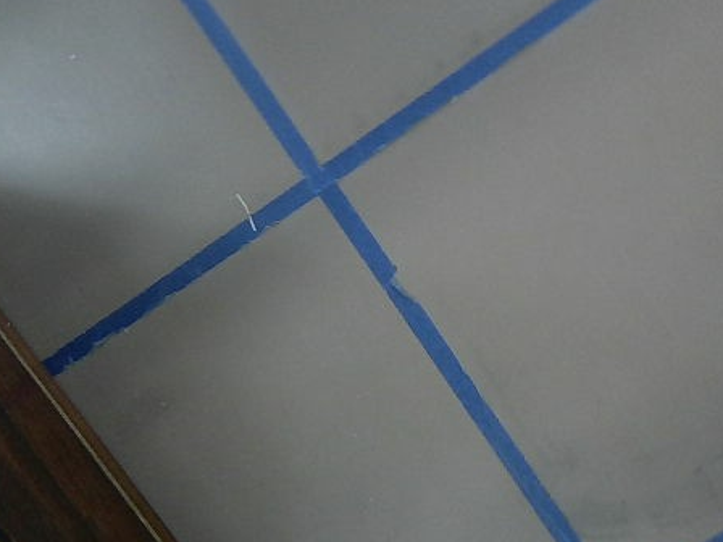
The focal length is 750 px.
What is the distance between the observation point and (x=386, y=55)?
335mm

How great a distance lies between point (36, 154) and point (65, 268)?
0.180 feet

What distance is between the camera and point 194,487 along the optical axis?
0.359 m

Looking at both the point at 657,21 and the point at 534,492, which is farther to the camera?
the point at 534,492

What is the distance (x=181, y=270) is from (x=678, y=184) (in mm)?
228

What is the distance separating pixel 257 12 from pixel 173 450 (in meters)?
0.209

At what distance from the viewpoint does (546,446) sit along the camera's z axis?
0.347 meters

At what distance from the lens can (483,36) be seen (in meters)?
0.332

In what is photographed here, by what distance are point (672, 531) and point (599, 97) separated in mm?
203

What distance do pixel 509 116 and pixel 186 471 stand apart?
0.225 metres

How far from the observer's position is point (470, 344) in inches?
13.57

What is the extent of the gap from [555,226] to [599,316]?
0.151ft

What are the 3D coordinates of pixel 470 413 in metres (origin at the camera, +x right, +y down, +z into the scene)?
(0.051, 0.067, 0.348)

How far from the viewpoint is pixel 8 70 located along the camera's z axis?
34.6cm

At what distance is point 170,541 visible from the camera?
1.167ft

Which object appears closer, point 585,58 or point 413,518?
point 585,58

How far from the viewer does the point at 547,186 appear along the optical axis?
0.336 m

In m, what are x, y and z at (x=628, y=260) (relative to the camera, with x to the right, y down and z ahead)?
(0.120, -0.005, 0.337)

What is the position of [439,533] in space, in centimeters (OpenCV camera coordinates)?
(3.7, 12.5, 35.4)

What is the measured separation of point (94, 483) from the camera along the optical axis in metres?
0.332
